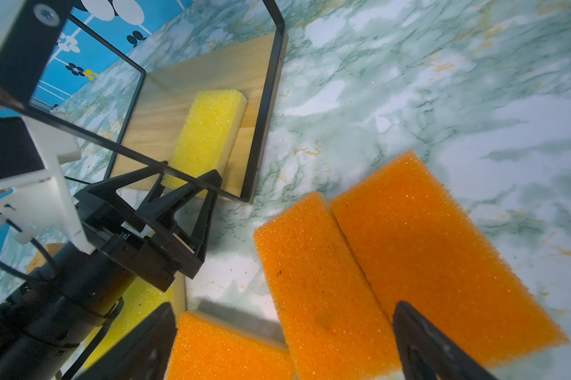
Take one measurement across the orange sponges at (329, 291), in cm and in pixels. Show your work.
Real size ≈ 6.8 cm
Opposite edges: (276, 311), (366, 278)
Apparent size = √((366 − 276)² + (311 − 278)²) = 96 px
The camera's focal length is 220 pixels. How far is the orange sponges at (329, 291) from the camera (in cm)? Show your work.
Distance from the camera = focal length × real size / apparent size = 220 × 6.8 / 96 = 15.6 cm
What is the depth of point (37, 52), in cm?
9.2
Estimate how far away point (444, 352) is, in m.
0.064
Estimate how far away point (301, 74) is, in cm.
24.8
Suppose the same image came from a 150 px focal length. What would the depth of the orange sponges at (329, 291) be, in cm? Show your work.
Distance from the camera = focal length × real size / apparent size = 150 × 6.8 / 96 = 10.6 cm
